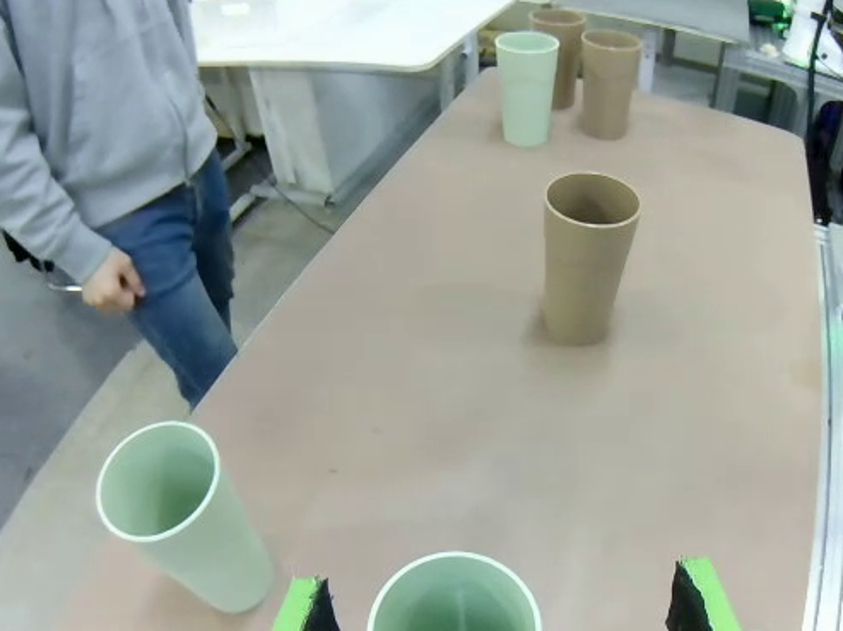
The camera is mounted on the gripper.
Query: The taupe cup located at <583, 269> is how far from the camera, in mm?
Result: I'd say 529mm.
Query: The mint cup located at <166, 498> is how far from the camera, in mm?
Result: I'd say 417mm.
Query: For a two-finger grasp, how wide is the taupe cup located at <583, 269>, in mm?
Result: I'd say 72mm.
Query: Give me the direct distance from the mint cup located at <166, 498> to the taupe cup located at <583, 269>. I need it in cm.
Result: approx 39.1cm
